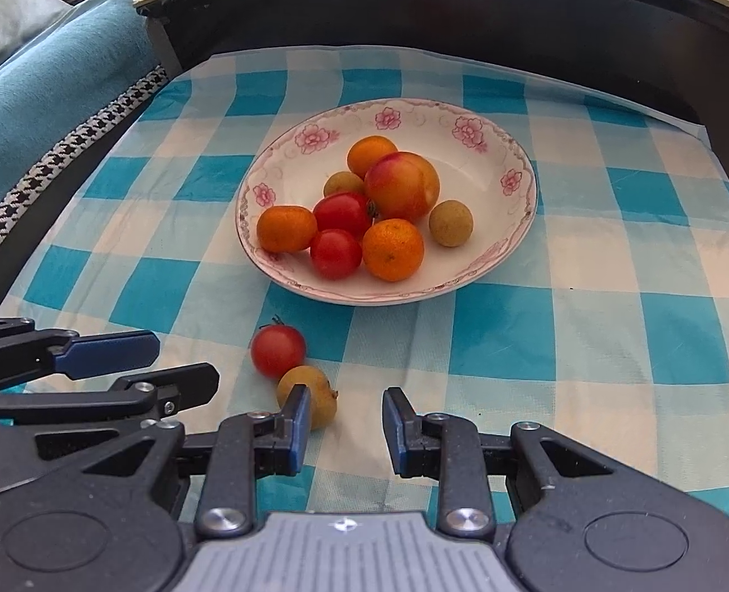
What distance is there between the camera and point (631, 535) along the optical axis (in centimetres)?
4.6

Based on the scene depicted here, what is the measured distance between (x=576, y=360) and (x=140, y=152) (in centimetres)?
40.6

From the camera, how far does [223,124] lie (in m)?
0.359

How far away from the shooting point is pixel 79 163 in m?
0.334

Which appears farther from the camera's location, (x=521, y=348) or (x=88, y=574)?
(x=521, y=348)

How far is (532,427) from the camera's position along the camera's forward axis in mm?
90

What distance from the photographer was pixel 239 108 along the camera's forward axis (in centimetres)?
36.8

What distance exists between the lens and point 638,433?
0.166 m

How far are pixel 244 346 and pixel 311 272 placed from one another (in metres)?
0.058

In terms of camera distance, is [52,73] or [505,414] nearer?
[505,414]

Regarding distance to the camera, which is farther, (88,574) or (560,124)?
(560,124)

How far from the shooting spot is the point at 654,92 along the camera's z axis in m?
0.270

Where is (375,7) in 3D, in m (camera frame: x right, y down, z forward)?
(0.012, -0.248, 0.295)

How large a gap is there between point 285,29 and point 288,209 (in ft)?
0.765

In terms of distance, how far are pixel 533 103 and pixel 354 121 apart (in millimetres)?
159

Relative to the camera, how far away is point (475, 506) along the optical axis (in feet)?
0.199

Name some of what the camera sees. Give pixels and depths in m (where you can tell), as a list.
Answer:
- tan longan (319, 391)
- teal sofa (5, 80)
- white floral plate (501, 224): 0.230 m
- loose red tomato (277, 350): 0.204 m

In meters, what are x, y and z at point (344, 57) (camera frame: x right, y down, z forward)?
(-0.016, -0.221, 0.340)
